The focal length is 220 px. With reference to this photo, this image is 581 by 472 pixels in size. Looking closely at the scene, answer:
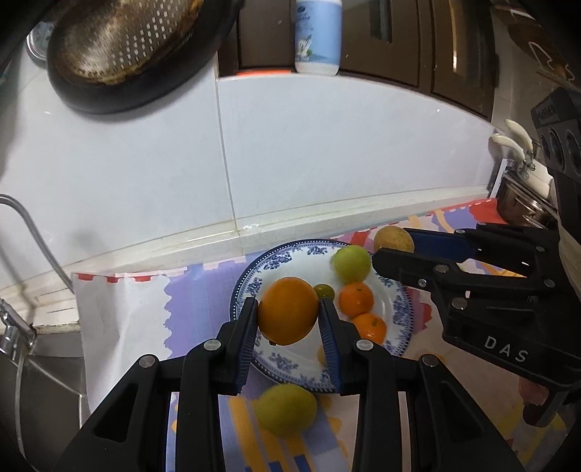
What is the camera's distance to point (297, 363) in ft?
0.650

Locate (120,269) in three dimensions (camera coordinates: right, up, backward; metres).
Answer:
(-0.246, -0.034, -0.259)

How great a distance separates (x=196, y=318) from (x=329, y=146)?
10.86 inches

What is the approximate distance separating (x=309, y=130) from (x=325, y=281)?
7.62 inches

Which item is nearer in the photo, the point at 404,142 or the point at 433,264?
the point at 433,264

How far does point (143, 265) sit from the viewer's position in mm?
271

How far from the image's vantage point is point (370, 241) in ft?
1.137

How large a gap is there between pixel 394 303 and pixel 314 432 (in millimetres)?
174

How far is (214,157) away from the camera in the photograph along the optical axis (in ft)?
0.767

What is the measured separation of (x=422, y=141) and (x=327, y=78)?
0.207 metres

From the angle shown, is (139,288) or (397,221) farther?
(397,221)

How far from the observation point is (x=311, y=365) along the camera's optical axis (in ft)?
0.647

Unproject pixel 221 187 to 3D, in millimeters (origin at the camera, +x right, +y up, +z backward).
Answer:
(-82, 73, -262)

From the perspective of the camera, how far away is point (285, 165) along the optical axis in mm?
270

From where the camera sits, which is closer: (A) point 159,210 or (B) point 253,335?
(B) point 253,335

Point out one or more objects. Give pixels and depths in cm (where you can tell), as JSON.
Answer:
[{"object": "green fruit", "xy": [286, 409], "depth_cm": 13.5}, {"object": "blue-patterned plate", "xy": [254, 287], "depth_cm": 27.2}, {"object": "small dark-green fruit", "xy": [324, 291], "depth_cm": 24.7}, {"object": "white tiled wall", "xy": [327, 153], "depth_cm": 27.5}, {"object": "strainer", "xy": [120, 51]}]

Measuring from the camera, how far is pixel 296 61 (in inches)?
8.39

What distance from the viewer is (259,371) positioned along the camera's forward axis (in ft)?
0.651
